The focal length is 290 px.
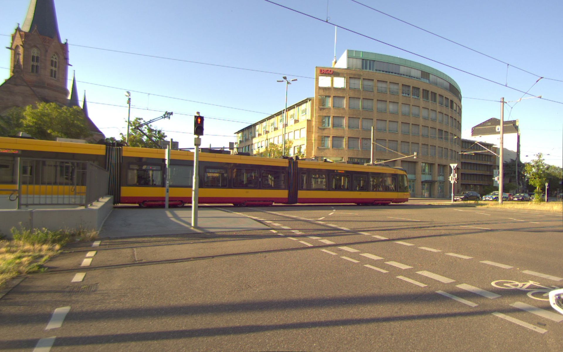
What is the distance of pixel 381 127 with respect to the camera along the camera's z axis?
53.9 m

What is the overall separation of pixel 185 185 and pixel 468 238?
14286 millimetres

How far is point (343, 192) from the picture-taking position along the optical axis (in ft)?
75.3

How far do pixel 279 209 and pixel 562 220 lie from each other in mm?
13111

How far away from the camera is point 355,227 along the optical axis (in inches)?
378

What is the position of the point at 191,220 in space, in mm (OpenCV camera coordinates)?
(-2700, 1180, 8421)

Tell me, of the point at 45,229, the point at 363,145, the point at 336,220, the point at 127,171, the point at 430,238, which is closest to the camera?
the point at 45,229

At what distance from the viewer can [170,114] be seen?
1753 centimetres

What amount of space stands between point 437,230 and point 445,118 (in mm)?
63595

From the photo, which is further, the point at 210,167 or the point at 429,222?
the point at 210,167

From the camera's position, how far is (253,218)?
10170 mm

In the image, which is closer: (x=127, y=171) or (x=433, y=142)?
(x=127, y=171)

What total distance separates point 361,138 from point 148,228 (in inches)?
1932

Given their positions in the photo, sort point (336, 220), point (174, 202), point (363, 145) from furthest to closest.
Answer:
point (363, 145), point (174, 202), point (336, 220)

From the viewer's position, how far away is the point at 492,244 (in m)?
7.23

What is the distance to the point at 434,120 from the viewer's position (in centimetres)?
5981

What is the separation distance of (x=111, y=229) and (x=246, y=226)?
143 inches

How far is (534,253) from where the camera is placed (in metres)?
6.30

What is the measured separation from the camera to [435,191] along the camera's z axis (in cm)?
6179

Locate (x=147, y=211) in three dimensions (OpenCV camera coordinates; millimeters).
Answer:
(-5340, 1279, 11340)

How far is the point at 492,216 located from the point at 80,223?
55.2ft

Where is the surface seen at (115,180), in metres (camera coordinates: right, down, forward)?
(-9.04, 0.11, 15.49)

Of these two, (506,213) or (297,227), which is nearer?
(297,227)
